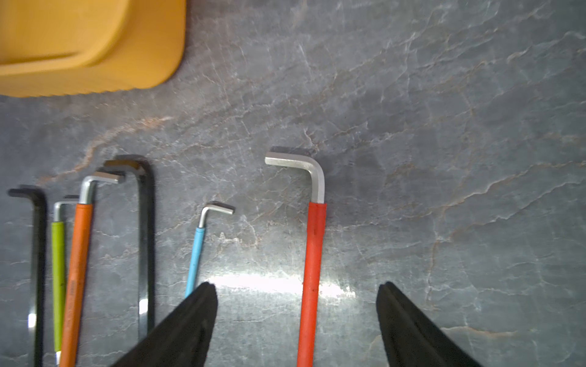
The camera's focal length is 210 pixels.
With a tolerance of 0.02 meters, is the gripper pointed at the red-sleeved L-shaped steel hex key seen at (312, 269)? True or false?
False.
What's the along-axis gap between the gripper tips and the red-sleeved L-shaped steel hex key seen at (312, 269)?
0.053 meters.
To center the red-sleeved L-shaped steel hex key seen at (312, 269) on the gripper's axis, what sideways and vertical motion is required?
Right 0.014 meters, then down 0.043 meters.
